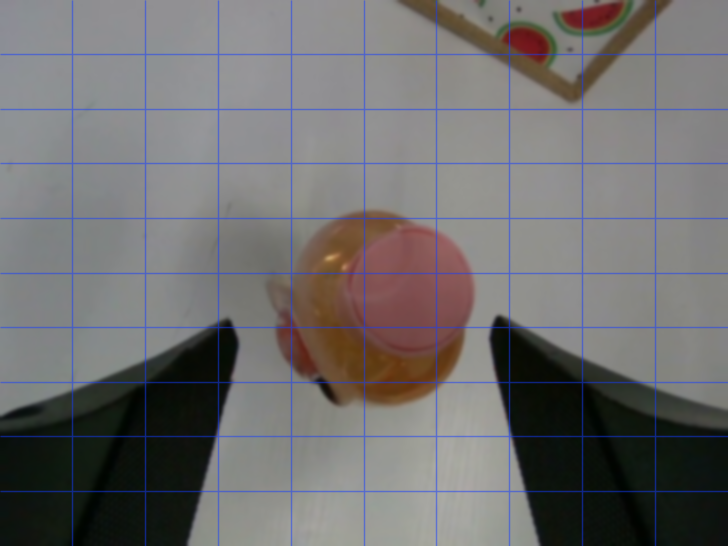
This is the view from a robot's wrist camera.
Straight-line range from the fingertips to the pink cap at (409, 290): 5.7 centimeters.
